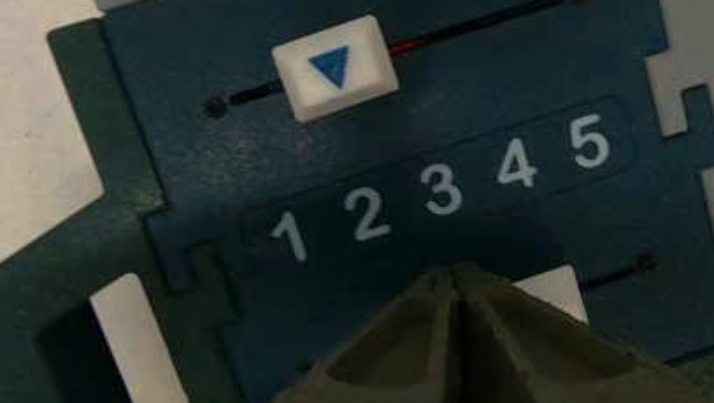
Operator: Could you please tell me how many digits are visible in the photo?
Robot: Five digits
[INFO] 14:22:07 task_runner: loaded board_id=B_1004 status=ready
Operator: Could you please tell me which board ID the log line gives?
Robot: The board ID in the log line is B_1004.
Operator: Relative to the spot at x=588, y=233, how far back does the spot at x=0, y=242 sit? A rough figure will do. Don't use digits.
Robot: eighty-nine millimetres
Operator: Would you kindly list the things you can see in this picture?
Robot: I can see a dark blue panel with printed numbers, a pale slider knob with a blue triangle, a partly hidden second pale knob, dark slots, some pale pieces around the panel and the tip of a gripper.
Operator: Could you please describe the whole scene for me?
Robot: A dark blue panel lies at a tilt, with a row of light numbers from 1 to 5 across its middle. Above the numbers is a pale slider knob marked with a blue triangle, set on a dark slot that shows some red beside the knob. A dark gripper reaches in from the bottom and partly hides another pale knob, while pale areas and dark green parts surround the panel.
